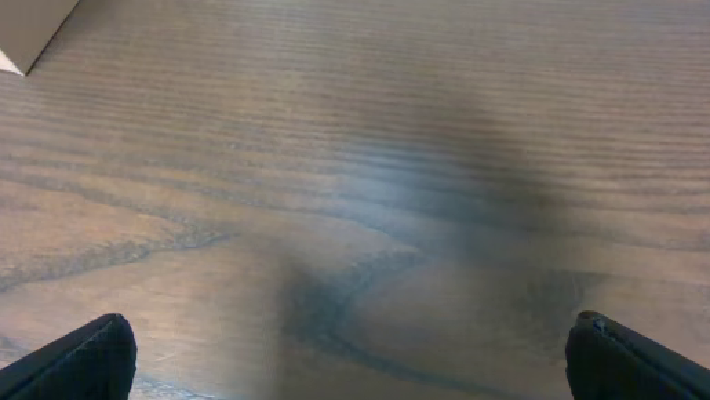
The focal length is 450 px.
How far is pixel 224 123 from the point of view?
21.2cm

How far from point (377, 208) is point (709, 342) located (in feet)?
0.470

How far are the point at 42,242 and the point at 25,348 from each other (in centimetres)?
4.2

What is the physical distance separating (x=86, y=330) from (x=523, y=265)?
163 millimetres

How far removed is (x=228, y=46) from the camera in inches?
9.18

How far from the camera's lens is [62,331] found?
169 mm

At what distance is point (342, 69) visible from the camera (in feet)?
0.756

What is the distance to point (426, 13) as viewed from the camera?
0.251m

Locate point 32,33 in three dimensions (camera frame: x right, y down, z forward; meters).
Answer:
(-0.161, -0.083, 0.215)

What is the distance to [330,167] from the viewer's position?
206mm

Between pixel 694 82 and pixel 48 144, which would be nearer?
pixel 48 144

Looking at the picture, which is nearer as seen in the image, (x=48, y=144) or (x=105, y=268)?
(x=105, y=268)

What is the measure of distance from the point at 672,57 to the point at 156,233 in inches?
11.15

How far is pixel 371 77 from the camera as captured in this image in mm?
229

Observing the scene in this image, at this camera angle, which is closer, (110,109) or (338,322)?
(338,322)

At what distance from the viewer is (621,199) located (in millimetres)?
208

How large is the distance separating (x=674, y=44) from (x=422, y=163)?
0.559 ft

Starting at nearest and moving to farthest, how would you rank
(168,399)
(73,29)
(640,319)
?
(168,399) → (640,319) → (73,29)

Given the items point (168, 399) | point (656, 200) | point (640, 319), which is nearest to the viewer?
point (168, 399)

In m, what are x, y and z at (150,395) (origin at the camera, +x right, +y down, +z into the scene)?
(-0.074, 0.071, 0.163)

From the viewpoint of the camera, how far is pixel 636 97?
234mm

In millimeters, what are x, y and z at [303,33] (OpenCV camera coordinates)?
(-28, -90, 239)

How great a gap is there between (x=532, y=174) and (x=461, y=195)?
37 millimetres
